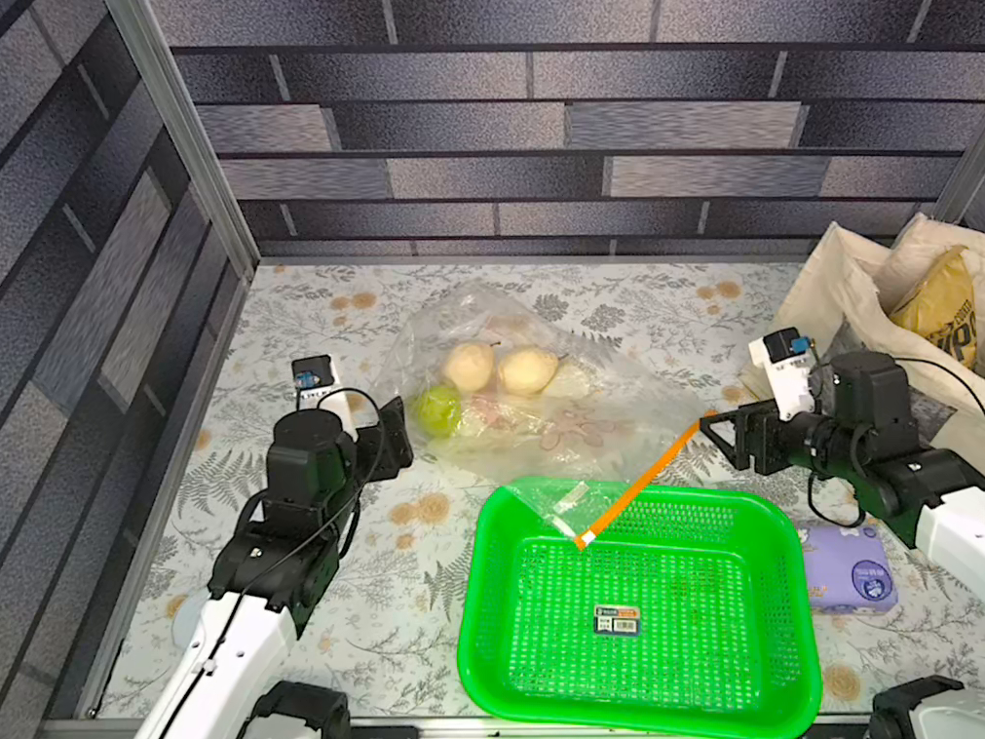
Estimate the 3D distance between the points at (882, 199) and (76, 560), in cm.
126.5
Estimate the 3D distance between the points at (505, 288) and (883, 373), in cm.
69.0
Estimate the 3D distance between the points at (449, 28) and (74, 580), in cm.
82.6
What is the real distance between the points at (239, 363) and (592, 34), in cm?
72.1
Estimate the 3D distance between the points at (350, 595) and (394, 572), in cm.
5.8
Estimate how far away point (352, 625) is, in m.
0.851
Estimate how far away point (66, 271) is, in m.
0.810
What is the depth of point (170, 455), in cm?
104.9
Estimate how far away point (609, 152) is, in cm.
111.8
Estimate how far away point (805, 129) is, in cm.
108.3
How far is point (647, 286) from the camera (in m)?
1.205
